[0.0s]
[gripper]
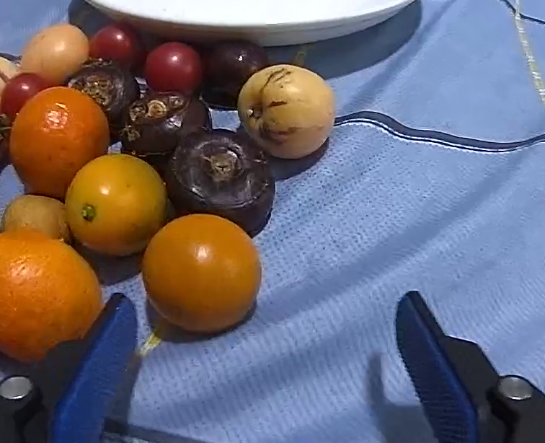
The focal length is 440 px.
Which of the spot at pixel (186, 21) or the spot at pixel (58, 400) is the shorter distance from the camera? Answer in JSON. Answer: {"result": "spot at pixel (58, 400)"}
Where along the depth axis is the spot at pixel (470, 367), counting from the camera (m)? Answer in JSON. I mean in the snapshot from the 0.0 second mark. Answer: {"result_m": 0.082}
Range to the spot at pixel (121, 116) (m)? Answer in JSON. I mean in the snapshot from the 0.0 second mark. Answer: {"result_m": 0.190}
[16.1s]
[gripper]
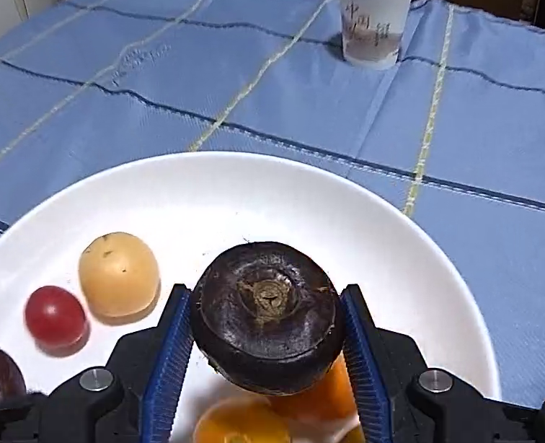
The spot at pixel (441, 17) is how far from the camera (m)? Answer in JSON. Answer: {"result_m": 0.462}
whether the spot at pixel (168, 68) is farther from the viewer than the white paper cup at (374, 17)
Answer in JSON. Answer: {"result": true}
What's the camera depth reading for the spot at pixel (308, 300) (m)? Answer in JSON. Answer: {"result_m": 0.113}
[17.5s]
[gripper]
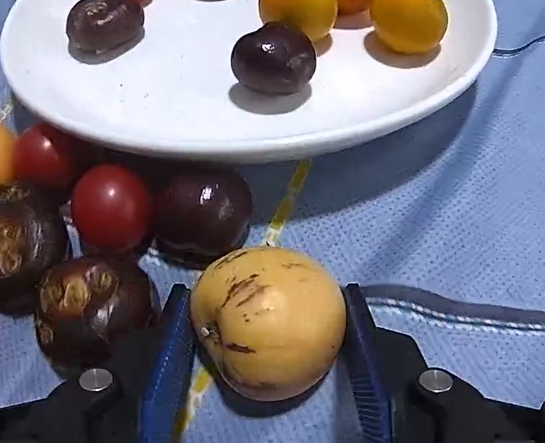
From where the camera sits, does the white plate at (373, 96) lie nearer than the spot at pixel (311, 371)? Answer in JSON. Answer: {"result": false}
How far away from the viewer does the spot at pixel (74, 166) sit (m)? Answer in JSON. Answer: {"result_m": 0.158}
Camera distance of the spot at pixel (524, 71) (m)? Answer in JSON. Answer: {"result_m": 0.193}
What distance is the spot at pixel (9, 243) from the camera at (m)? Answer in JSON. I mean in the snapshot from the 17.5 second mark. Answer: {"result_m": 0.131}
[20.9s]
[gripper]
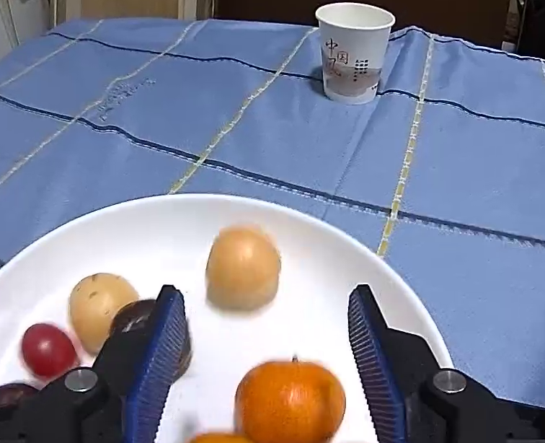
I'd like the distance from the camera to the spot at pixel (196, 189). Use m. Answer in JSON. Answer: {"result_m": 0.331}
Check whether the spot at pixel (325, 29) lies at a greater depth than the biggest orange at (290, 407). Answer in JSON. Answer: {"result": true}
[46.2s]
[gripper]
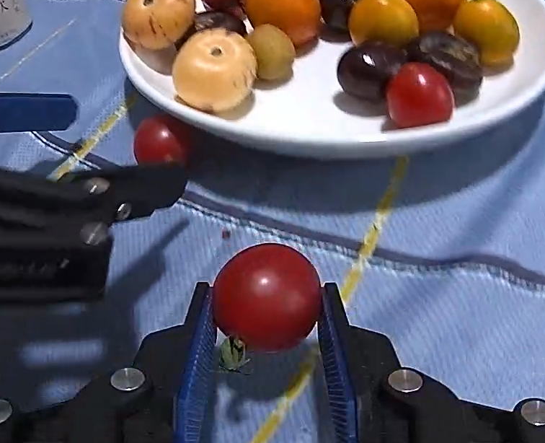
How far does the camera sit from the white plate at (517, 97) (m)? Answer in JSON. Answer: {"result_m": 0.159}
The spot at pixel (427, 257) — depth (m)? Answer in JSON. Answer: {"result_m": 0.162}
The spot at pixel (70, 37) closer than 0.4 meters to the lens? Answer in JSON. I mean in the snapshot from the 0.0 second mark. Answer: {"result": true}
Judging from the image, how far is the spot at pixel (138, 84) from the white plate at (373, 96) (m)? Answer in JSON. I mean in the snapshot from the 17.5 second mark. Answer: {"result_m": 0.107}
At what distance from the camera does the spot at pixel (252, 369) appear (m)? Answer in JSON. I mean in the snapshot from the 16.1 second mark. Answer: {"result_m": 0.104}
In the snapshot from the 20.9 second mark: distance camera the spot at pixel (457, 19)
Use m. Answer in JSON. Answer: {"result_m": 1.037}
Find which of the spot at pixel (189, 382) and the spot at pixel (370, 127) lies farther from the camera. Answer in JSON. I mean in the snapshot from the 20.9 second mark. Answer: {"result": "spot at pixel (370, 127)"}
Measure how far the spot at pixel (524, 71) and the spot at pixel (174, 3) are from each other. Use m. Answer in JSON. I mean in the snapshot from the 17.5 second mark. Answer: {"result_m": 0.198}
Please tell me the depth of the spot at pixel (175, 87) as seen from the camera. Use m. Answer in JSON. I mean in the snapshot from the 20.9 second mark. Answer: {"result_m": 0.439}
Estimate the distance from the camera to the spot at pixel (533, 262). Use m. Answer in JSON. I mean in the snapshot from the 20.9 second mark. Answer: {"result_m": 0.269}
